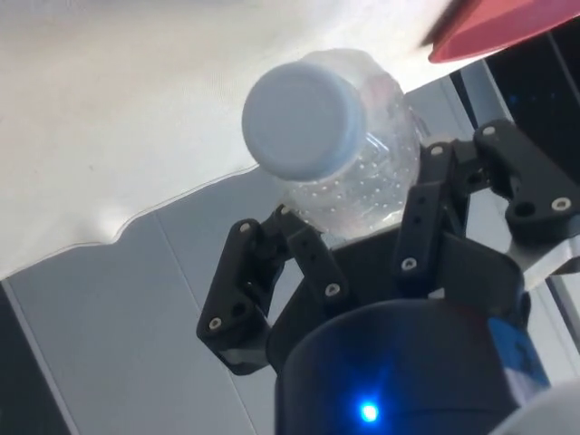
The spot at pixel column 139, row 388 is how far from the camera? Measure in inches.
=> Approx. 53.6 in.
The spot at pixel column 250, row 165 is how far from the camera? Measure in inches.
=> Approx. 29.4 in.
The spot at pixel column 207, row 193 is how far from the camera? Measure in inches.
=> Approx. 53.4 in.
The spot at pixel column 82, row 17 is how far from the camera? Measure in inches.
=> Approx. 8.2 in.
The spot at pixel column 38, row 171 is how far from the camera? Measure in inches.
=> Approx. 14.6 in.
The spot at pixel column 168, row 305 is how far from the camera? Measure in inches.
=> Approx. 53.4 in.
